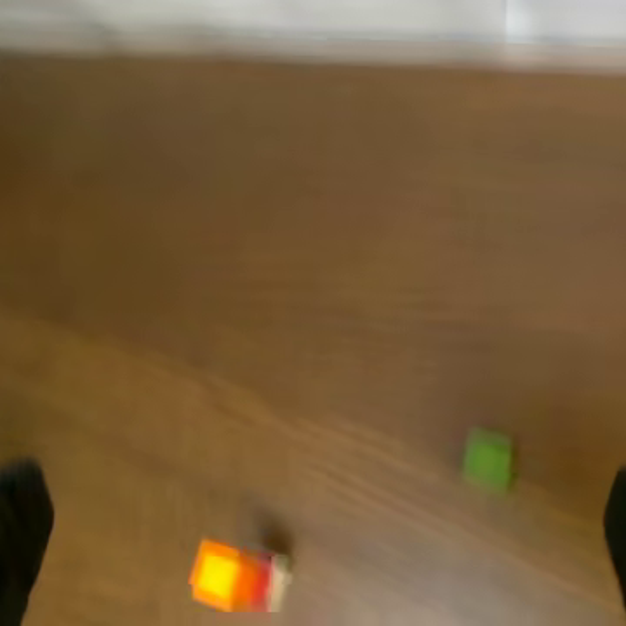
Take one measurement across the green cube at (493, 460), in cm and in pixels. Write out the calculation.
Real size ~ 3.2 cm
Edges: (463, 460), (513, 460)
Size in pixels = 513 - 463 = 50 px
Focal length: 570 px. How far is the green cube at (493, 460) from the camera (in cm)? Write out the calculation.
Depth = focal length * real size / size in pixels = 570 * 3.2 / 50 = 36.5 cm
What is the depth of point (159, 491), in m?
0.455
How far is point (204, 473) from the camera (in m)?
0.449
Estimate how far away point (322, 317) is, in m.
0.481
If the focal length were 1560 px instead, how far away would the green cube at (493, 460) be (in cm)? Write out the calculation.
Depth = focal length * real size / size in pixels = 1560 * 3.2 / 50 = 99.8 cm
